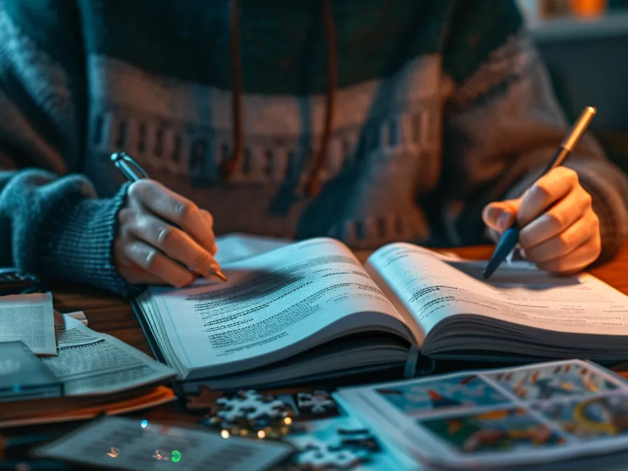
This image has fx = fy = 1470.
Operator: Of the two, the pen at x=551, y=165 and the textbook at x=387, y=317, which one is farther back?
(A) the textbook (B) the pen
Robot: (B)
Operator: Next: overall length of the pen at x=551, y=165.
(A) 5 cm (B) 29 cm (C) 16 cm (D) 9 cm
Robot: (C)
